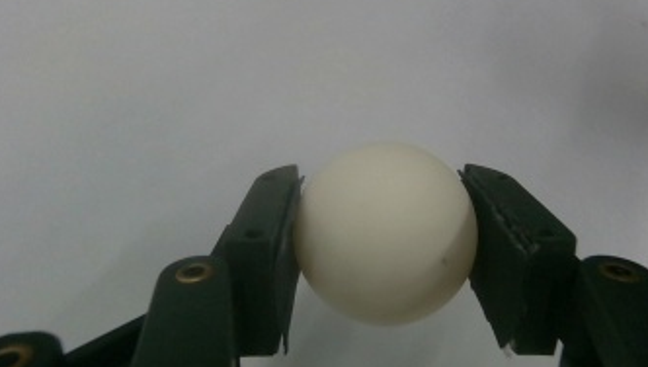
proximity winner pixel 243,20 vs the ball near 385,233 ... ball near 385,233
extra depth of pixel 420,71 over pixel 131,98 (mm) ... 34
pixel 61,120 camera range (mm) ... 169
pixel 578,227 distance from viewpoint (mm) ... 176
